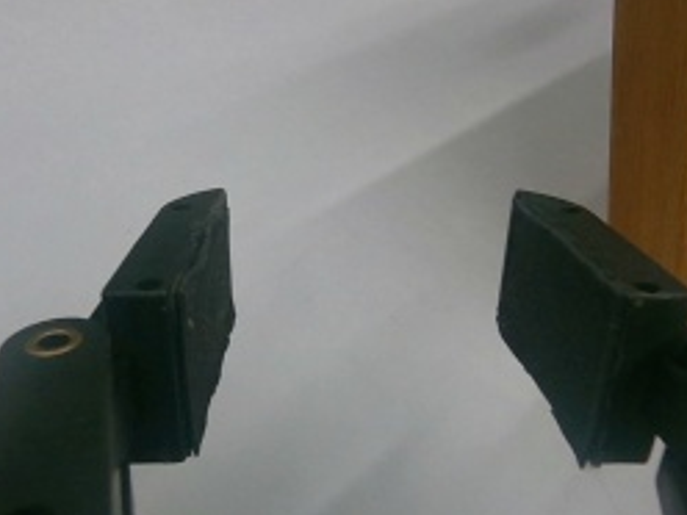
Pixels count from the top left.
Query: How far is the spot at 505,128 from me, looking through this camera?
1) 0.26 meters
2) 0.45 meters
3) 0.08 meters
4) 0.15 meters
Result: 1
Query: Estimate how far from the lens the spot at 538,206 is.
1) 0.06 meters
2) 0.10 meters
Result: 2
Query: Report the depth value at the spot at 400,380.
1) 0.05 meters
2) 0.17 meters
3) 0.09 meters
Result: 2
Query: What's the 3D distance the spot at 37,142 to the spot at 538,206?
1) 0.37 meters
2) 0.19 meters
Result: 2
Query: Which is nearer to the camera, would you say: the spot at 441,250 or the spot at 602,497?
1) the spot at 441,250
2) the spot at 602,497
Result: 2
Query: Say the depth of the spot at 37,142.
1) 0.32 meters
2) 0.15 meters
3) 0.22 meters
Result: 3
